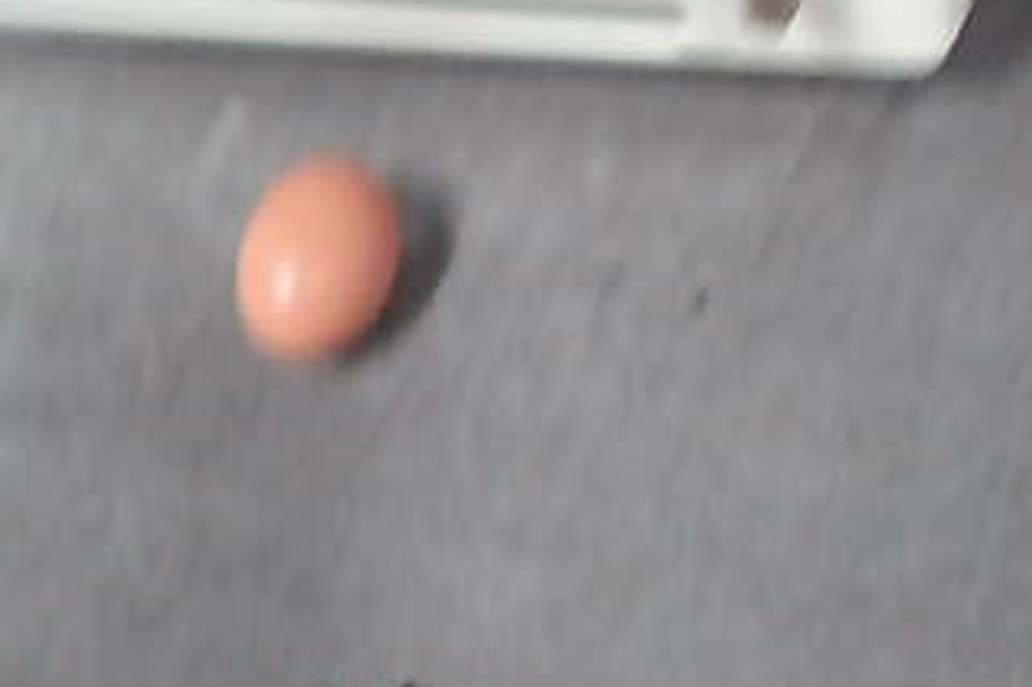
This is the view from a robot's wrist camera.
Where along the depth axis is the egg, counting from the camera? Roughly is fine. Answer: 15 inches
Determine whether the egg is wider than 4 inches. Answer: no
